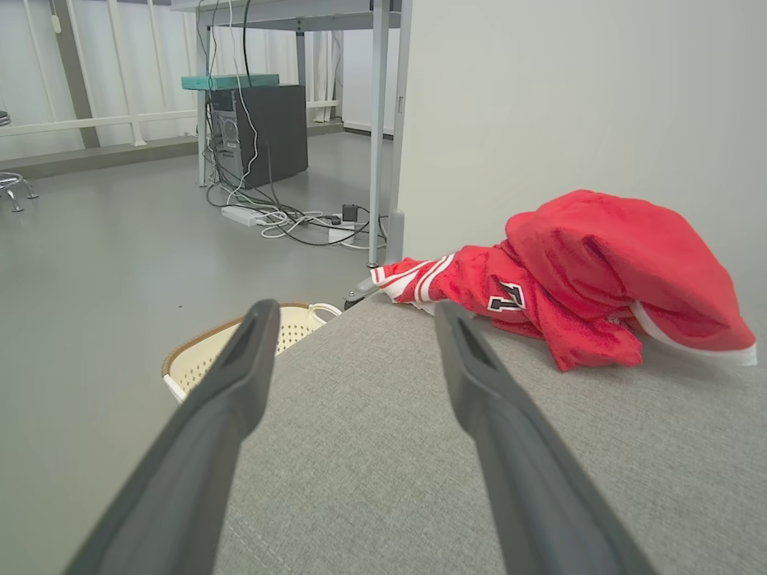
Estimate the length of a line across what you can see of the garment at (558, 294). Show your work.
Actual size ≈ 14.0 cm
Edge pixels: (556, 197), (561, 370)
Size in the image = √((561 − 556)² + (370 − 197)²) = 173 px
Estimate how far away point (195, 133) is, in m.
2.691
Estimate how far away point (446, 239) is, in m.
0.987
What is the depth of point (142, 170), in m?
2.393
